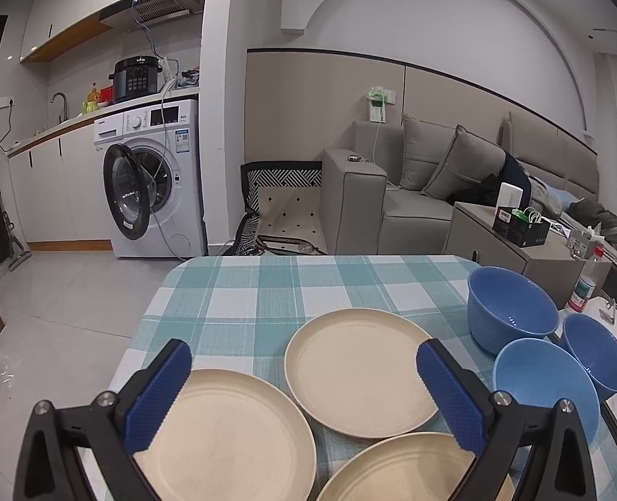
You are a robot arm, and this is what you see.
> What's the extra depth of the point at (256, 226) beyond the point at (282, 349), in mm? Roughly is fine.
1435 millimeters.
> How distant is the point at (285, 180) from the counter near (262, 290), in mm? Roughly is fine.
1436 millimeters.
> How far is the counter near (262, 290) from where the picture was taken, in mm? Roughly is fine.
444 millimeters.
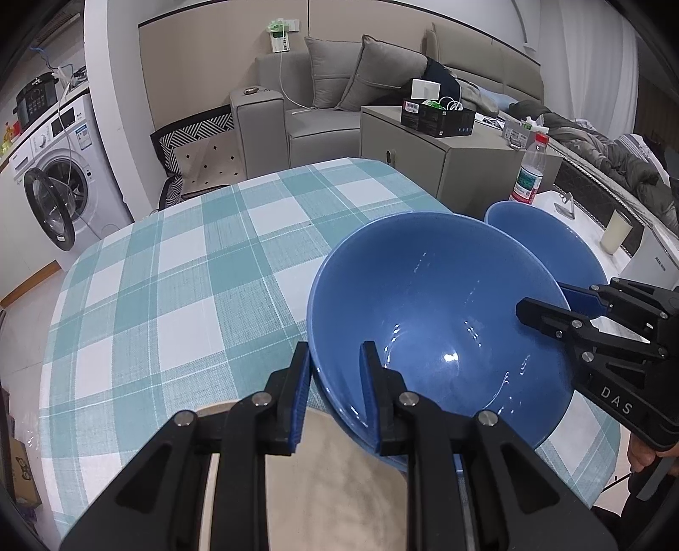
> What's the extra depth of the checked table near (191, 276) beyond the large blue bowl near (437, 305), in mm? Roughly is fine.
90 millimeters.
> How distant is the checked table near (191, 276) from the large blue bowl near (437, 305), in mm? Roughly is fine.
278 millimeters.
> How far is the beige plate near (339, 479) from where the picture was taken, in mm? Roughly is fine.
142 millimeters.
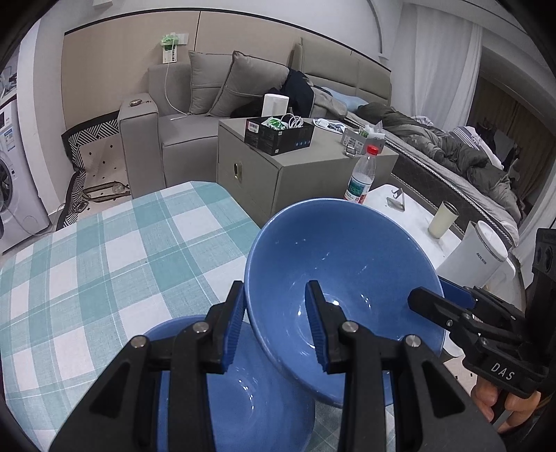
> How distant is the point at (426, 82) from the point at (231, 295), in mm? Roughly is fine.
3334 millimeters.
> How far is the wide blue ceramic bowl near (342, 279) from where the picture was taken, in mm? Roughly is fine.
197 millimeters.
